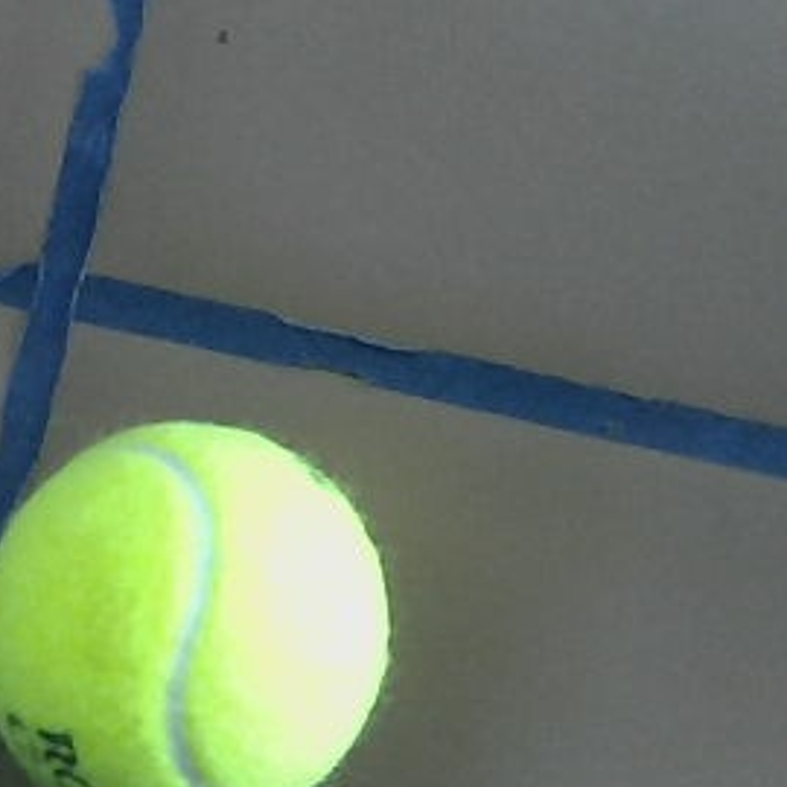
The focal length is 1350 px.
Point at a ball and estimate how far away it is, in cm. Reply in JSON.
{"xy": [182, 616], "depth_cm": 20.4}
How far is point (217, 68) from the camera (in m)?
0.277
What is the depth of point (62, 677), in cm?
20.5
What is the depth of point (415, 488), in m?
0.269
